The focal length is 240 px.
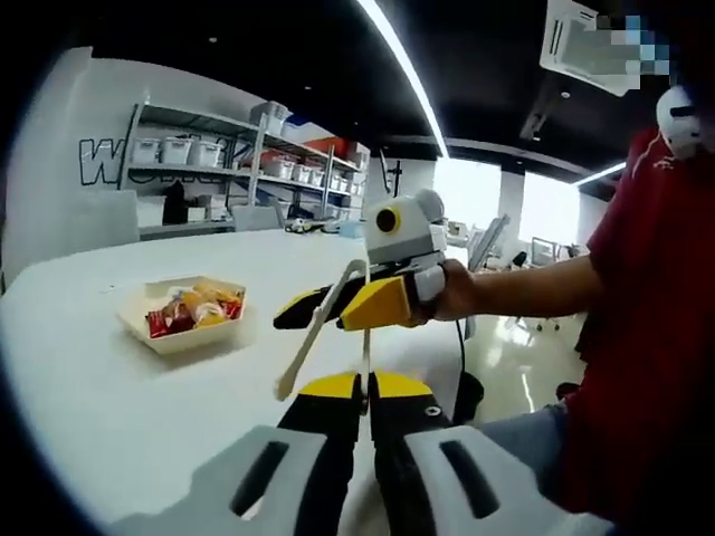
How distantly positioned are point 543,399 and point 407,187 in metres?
5.55

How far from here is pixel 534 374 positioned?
1349 mm

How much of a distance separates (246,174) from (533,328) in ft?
12.25

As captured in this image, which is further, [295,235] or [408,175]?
[408,175]

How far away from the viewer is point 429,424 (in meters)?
0.06

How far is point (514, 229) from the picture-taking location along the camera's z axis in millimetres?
4716

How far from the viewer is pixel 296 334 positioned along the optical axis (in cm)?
30.2

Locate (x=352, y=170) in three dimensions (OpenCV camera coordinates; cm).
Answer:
(-20.9, -211.2, 480.6)

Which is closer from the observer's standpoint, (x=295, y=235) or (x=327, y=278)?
(x=327, y=278)

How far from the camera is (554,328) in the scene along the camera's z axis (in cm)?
215.0

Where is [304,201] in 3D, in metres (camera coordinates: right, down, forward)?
(-1.003, -1.154, 3.914)

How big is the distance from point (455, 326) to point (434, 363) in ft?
0.43

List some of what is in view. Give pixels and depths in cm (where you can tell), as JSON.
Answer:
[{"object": "shallow white tray", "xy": [168, 338], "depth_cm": 17.4}, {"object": "white table", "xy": [101, 402]}]

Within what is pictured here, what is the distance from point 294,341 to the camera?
0.28 metres

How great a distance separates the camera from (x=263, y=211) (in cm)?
152.7

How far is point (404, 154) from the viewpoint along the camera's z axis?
228.88 inches

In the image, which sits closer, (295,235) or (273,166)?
(295,235)

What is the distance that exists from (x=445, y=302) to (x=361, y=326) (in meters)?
0.16
